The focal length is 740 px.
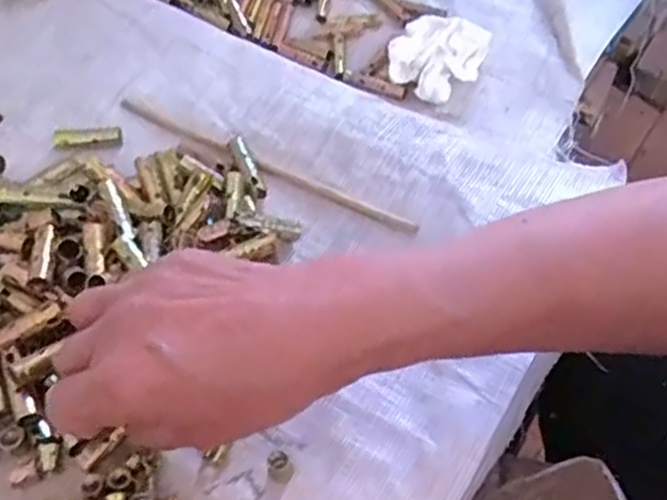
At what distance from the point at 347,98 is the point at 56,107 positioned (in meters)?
0.186

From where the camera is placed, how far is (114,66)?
1.666 ft

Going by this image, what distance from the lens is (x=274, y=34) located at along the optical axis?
0.551m

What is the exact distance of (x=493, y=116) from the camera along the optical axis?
0.497 metres

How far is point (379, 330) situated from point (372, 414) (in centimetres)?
8.9

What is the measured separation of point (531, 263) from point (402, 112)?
9.05 inches

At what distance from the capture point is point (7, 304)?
384 millimetres

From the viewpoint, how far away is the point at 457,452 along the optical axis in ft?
1.099

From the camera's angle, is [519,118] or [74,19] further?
[74,19]

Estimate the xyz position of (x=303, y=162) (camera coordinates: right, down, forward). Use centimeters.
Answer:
(-1.8, -5.4, 45.3)

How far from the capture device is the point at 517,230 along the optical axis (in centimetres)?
28.0

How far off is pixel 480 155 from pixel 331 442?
196 mm

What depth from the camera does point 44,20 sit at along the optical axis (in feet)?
1.788

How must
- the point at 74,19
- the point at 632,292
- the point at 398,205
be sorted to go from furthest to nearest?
1. the point at 74,19
2. the point at 398,205
3. the point at 632,292

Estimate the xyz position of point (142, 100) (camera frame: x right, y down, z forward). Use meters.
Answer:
(-0.124, -0.098, 0.492)

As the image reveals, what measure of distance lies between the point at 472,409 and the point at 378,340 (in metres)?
0.091

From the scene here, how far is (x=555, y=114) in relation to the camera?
1.601 feet

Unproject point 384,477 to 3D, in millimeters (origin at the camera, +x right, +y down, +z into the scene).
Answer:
(23, 103, 333)

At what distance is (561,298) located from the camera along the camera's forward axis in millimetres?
267

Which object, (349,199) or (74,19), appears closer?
(349,199)

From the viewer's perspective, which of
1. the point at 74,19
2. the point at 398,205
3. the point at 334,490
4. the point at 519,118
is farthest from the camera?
the point at 74,19

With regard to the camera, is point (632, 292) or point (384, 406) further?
point (384, 406)

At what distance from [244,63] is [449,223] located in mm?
195
